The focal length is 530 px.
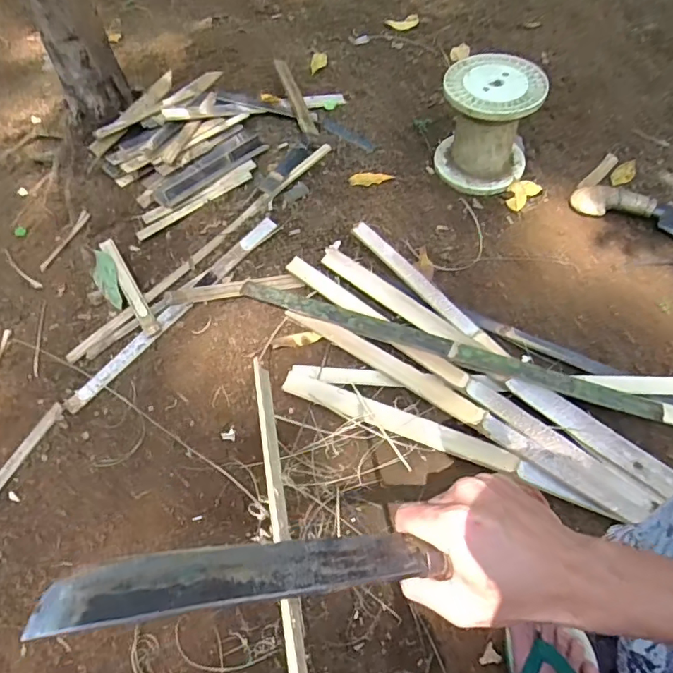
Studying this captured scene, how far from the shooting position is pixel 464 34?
1.623 meters

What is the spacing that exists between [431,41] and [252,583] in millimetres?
1694

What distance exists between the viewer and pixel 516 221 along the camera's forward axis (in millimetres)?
1109

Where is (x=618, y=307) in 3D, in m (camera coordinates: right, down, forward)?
(0.513, -0.053, 0.964)

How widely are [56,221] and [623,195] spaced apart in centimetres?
115.9

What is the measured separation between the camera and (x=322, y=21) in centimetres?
167.9

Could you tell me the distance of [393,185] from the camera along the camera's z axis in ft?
3.867

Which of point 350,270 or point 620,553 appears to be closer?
point 620,553

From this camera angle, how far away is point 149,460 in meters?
0.843

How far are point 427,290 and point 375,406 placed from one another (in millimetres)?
236

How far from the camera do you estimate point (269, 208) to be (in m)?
1.048

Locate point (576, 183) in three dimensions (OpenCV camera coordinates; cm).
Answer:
(53.5, -34.2, 118.1)

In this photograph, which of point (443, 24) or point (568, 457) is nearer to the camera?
point (568, 457)

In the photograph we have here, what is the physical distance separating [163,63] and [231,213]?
2.423 feet

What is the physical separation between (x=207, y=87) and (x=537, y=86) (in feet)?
2.327

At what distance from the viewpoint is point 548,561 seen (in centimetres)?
32.2

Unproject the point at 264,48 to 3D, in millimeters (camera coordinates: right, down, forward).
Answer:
(-204, -820, 1508)

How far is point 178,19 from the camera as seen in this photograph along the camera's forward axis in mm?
1697

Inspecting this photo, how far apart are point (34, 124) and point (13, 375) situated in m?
0.738

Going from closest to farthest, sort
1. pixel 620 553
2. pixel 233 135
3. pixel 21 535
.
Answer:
pixel 620 553, pixel 21 535, pixel 233 135

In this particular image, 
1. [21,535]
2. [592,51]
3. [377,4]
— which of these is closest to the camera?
[21,535]

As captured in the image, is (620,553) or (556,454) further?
(556,454)

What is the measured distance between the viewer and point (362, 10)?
1729mm
